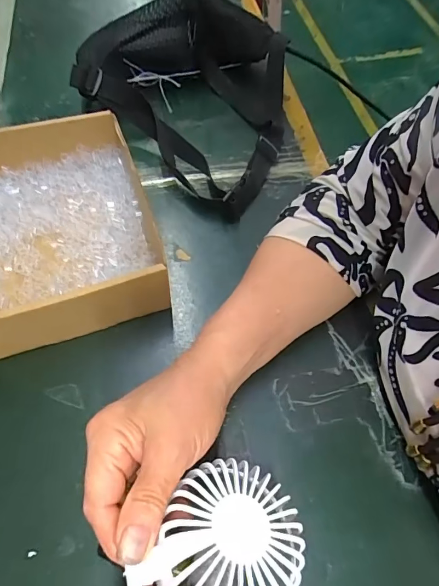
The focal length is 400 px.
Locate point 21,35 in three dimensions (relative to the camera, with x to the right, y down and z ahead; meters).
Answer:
(-0.288, -0.374, 0.578)

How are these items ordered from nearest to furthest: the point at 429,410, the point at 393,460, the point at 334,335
1. the point at 429,410
2. the point at 393,460
3. the point at 334,335

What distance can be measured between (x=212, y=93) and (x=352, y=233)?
0.32 m

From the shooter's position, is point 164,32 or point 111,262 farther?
point 164,32

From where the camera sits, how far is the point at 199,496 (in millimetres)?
232

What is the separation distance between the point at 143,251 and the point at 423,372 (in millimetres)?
267

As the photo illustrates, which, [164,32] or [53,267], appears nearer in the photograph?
[53,267]

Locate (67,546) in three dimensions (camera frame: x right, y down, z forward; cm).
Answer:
(-10.6, 17.5, 28.2)

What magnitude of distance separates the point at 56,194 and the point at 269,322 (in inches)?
10.62

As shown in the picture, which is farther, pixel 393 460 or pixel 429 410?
pixel 393 460

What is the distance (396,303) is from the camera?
1.023 ft

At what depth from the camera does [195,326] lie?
37.0 centimetres

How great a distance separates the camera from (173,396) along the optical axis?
24.2 cm

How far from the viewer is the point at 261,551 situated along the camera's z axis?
0.724 ft

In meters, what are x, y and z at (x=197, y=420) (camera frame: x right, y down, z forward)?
(-0.013, 0.077, 0.242)

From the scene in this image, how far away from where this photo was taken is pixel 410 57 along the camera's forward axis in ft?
5.81

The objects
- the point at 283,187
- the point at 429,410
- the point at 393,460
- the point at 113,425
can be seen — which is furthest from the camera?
the point at 283,187

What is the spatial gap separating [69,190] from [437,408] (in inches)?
15.33

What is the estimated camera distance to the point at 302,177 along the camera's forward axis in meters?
0.47

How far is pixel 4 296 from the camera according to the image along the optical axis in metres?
0.37

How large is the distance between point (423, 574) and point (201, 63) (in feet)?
1.93

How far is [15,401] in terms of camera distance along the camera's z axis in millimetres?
330

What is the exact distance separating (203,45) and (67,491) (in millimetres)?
528
